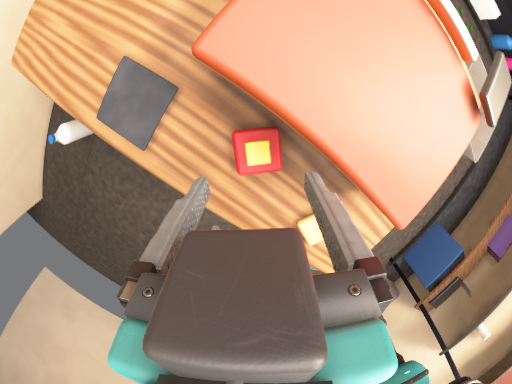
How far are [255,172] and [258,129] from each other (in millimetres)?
56

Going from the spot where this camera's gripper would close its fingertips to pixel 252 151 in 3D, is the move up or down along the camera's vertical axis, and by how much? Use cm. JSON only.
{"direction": "up", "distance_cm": 4.2}

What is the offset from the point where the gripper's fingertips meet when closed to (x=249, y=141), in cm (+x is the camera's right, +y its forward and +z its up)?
(-0.8, 7.1, 5.4)

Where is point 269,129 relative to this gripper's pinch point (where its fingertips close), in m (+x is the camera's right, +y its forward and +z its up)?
(0.016, 0.066, 0.068)

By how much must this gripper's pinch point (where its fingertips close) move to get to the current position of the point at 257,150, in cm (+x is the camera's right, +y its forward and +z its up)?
(0.1, 7.3, 4.3)

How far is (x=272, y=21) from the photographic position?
0.102m

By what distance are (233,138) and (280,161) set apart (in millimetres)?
66

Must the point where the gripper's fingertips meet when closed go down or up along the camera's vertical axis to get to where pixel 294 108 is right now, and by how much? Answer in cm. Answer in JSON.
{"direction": "up", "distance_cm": 5.1}

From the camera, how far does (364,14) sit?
0.095 m

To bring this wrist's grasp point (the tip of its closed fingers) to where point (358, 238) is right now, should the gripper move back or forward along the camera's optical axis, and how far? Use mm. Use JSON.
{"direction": "back", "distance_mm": 82}

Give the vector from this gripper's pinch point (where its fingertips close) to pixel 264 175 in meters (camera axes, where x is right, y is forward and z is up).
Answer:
(0.011, 0.106, 0.015)

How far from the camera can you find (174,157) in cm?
25.7

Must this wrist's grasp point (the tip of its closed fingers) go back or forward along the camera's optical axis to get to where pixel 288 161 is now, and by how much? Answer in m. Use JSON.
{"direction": "forward", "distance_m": 0.098}

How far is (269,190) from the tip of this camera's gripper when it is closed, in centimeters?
11.9

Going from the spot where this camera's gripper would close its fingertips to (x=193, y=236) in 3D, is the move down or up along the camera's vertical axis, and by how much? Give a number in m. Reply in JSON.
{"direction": "down", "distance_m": 0.019}

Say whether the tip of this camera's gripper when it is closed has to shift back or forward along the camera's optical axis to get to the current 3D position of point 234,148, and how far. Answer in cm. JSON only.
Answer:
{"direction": "forward", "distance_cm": 7.6}

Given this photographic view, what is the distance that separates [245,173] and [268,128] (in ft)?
0.212

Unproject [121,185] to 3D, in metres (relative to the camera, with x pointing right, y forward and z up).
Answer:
(-0.832, 1.060, 0.040)

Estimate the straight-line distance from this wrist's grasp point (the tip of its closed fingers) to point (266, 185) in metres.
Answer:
0.114

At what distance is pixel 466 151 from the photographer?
68.9 centimetres
